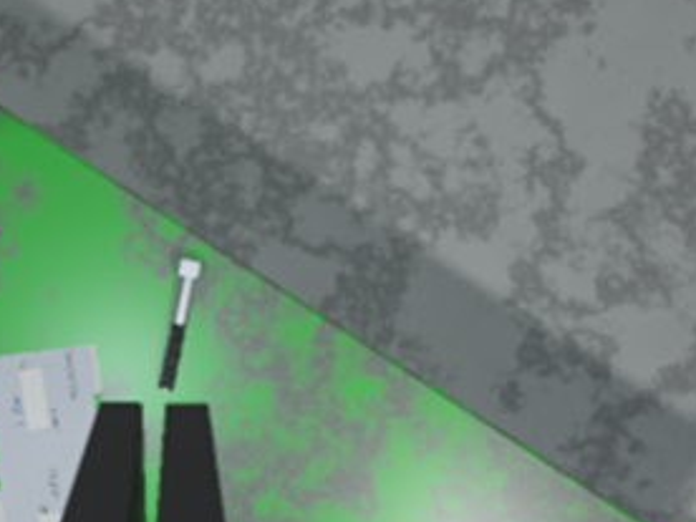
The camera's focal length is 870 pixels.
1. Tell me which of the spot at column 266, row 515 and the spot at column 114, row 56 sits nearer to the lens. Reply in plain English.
Measured from the camera, the closer of the spot at column 266, row 515 and the spot at column 114, row 56 is the spot at column 266, row 515.
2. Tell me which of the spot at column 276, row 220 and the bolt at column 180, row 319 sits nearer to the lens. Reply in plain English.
Measured from the camera, the closer of the spot at column 276, row 220 and the bolt at column 180, row 319 is the bolt at column 180, row 319.
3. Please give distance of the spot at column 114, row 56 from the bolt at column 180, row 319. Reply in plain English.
The distance from the spot at column 114, row 56 to the bolt at column 180, row 319 is 90.4 cm.
